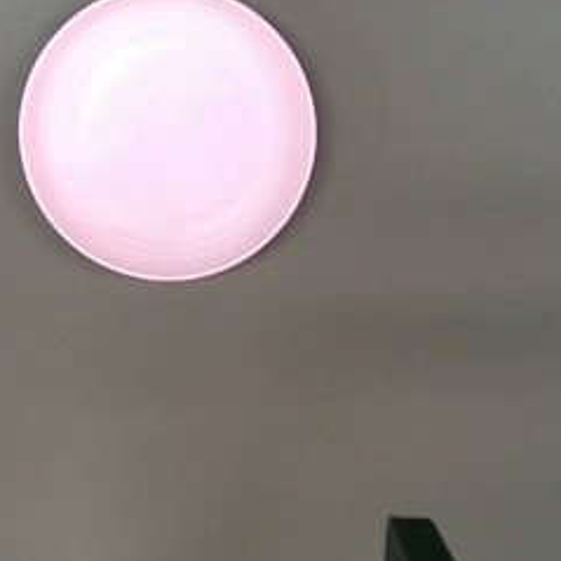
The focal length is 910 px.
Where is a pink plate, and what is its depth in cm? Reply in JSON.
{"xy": [170, 130], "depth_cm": 63.1}
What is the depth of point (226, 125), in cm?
62.8
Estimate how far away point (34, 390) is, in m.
0.674
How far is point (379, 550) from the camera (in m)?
0.689
